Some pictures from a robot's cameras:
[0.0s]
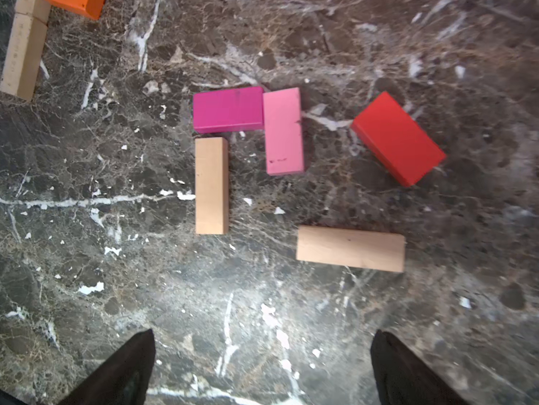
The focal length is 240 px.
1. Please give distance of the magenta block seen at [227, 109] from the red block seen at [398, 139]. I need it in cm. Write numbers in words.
Thirteen centimetres.
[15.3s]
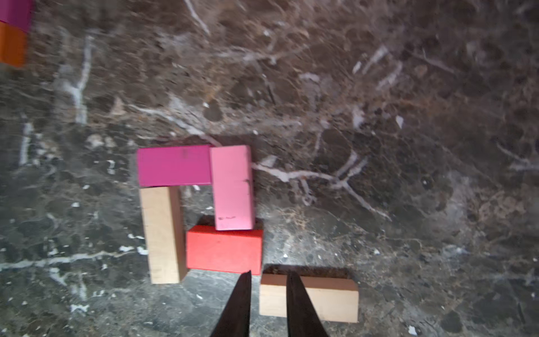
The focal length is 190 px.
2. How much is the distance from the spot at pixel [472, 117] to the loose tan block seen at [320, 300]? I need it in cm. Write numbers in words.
Seventeen centimetres.
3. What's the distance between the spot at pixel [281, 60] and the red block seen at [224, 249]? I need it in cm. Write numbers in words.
Fifteen centimetres.
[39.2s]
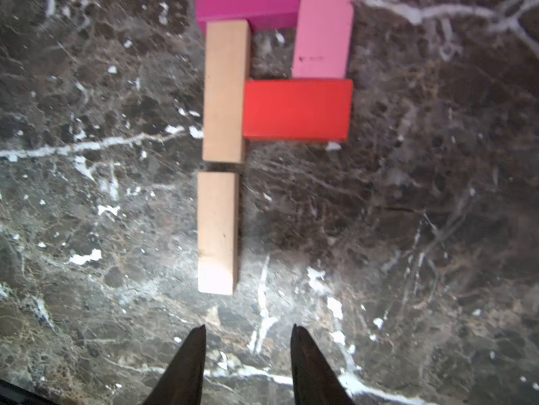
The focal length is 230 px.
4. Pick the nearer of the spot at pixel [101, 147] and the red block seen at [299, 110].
The red block seen at [299, 110].
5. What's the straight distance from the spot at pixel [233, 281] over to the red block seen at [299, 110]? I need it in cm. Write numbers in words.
Eleven centimetres.
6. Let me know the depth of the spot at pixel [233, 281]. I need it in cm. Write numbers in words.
Fifteen centimetres.
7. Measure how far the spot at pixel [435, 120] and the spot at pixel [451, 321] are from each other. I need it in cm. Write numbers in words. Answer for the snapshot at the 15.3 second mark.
Fifteen centimetres.
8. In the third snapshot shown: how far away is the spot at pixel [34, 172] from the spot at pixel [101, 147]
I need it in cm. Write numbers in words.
Six centimetres.
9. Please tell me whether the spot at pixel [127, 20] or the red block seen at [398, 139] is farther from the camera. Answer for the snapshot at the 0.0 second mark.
The spot at pixel [127, 20].
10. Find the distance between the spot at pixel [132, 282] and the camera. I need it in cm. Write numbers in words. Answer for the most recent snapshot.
Seventeen centimetres.
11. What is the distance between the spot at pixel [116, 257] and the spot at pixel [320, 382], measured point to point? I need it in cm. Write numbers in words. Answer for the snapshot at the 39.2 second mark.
Seventeen centimetres.
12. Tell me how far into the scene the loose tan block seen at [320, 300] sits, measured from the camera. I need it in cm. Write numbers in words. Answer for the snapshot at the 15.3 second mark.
Fourteen centimetres.
